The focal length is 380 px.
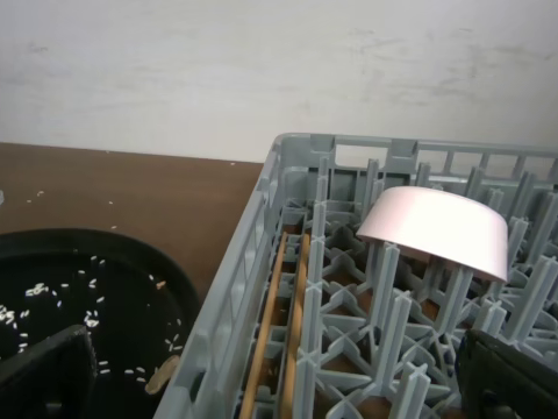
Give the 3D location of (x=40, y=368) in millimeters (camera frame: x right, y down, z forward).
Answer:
(-47, 31, 72)

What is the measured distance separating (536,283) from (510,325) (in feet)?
0.147

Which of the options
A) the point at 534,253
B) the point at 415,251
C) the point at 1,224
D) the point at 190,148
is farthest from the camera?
the point at 190,148

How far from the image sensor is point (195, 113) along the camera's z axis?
62.1cm

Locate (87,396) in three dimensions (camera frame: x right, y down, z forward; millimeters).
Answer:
(-48, 46, 92)

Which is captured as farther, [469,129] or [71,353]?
[469,129]

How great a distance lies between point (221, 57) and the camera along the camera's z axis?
1.884 feet

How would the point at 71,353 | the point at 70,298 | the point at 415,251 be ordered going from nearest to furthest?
the point at 71,353
the point at 415,251
the point at 70,298

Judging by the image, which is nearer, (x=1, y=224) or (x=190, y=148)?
(x=1, y=224)

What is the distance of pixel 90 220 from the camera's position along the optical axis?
0.471m

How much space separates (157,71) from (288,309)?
457mm

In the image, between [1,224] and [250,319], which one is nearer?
[250,319]

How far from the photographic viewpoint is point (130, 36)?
1.907 feet

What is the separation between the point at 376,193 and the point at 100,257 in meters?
0.325

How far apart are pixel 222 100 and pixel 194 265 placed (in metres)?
0.312

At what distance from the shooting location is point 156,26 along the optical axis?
56.8 cm

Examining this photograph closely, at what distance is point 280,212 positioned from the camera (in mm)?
445

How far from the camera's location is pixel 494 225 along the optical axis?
11.05 inches

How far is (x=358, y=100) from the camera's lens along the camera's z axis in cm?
57.0

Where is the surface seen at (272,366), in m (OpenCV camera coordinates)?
(-0.005, 0.114, 0.274)

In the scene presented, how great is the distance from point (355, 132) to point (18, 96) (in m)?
0.598

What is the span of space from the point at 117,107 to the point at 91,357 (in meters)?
0.629

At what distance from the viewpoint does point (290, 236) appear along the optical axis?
418 mm
